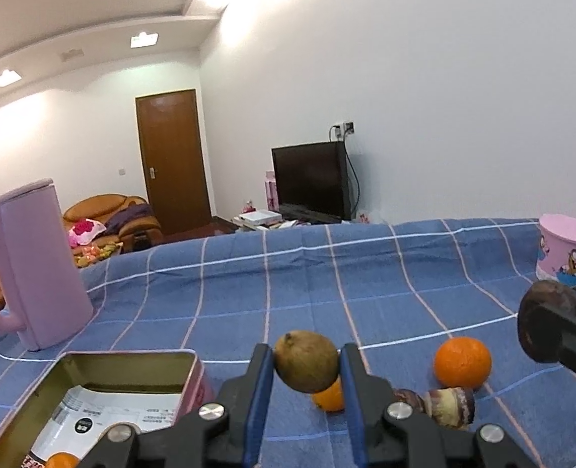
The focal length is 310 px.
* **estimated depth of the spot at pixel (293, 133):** 222.0cm.
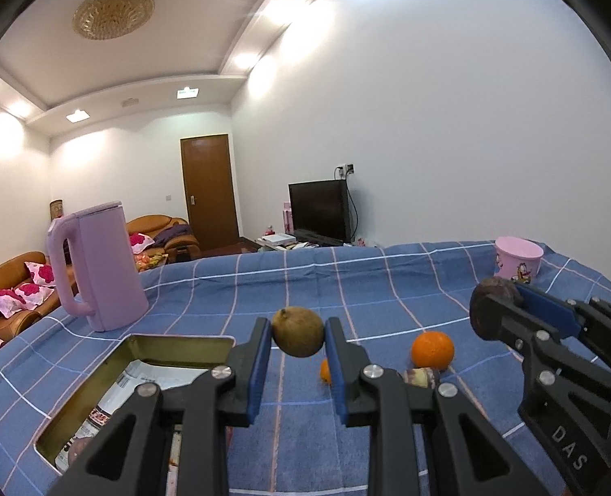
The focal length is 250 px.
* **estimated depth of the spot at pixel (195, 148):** 382.2cm.
